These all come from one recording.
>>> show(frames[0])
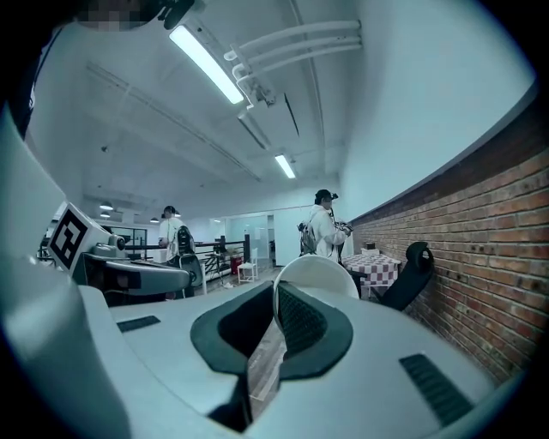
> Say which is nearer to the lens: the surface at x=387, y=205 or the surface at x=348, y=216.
the surface at x=387, y=205
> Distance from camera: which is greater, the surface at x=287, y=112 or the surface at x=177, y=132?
the surface at x=177, y=132
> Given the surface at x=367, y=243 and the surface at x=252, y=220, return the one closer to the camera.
the surface at x=367, y=243
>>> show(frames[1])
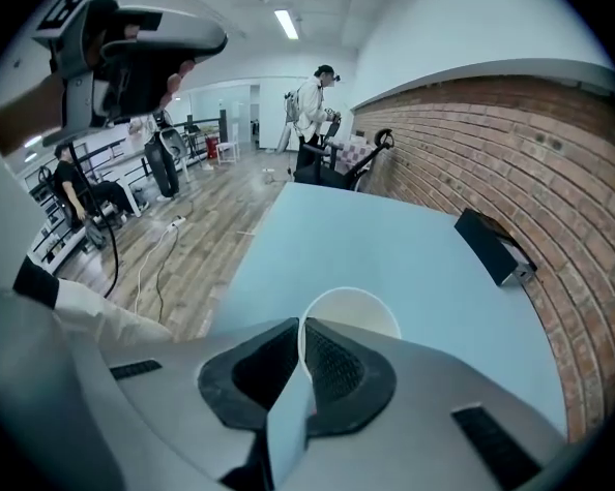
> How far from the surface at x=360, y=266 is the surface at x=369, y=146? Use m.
around 2.30 meters
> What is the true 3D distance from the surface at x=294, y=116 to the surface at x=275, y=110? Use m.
around 3.08 meters
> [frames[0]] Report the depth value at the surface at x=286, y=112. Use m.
around 1.53 meters
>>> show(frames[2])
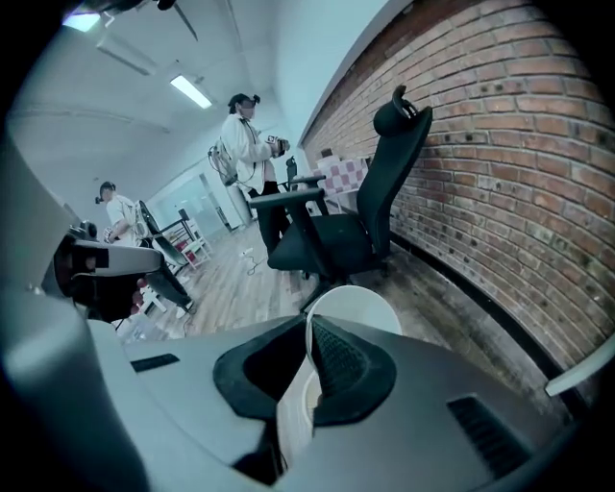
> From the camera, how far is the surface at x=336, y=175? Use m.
around 1.06 meters
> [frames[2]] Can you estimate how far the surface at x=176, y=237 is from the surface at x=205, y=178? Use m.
around 1.82 meters
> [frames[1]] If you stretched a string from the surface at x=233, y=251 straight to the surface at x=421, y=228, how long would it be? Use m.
around 1.29 meters
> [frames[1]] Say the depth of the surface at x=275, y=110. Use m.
around 3.44 meters
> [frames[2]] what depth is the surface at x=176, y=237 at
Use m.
around 2.56 meters
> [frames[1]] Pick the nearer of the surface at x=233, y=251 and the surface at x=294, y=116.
the surface at x=233, y=251
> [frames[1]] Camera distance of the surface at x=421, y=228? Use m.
around 0.39 meters
